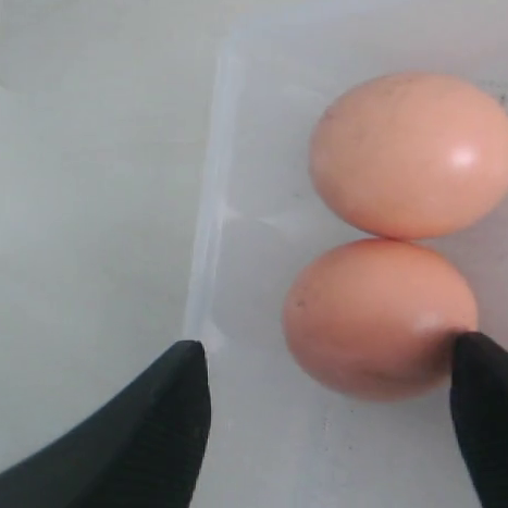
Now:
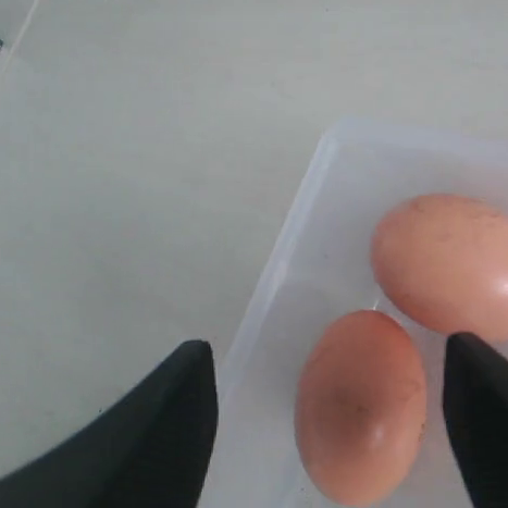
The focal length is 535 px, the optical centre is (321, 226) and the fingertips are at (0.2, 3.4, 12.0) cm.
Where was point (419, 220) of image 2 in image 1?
[332, 127]
